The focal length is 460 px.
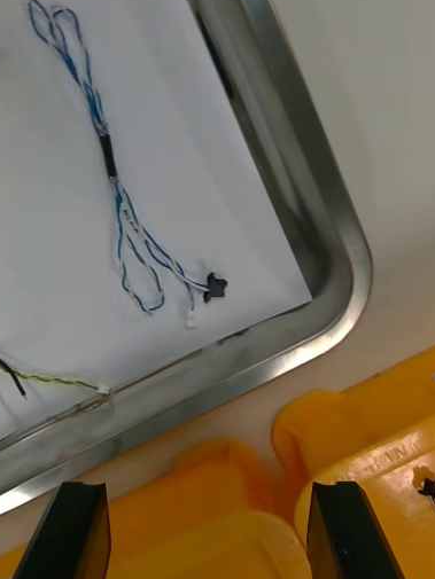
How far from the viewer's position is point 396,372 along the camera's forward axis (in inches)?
9.89

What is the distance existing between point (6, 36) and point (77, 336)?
0.449 ft

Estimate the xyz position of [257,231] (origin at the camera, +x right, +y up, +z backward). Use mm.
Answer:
(20, 29, -221)

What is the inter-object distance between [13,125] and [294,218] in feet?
0.439

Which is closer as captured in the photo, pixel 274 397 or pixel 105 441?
pixel 105 441

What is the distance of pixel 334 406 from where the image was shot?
24.4 cm

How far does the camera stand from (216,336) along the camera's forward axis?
0.233 metres

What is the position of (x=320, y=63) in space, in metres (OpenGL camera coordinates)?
(0.048, 0.105, -0.206)

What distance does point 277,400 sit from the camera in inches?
9.98

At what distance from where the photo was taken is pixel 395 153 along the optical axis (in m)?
0.223

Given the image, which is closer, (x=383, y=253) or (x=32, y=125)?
(x=32, y=125)

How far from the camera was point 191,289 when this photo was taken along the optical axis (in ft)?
0.738

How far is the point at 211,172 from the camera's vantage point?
21.1 centimetres

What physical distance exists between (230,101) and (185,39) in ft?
0.106

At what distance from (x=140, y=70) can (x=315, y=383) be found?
182 millimetres

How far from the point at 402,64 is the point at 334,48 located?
3.5 cm

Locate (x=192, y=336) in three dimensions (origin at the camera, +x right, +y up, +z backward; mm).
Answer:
(-13, -24, -232)

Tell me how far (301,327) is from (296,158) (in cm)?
7.8

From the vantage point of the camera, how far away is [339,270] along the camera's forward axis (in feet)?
0.704

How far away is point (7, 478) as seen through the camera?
219 millimetres

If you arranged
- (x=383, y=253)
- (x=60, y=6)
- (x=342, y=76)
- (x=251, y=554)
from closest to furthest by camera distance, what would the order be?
(x=60, y=6) → (x=342, y=76) → (x=383, y=253) → (x=251, y=554)

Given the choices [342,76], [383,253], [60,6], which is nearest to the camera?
[60,6]
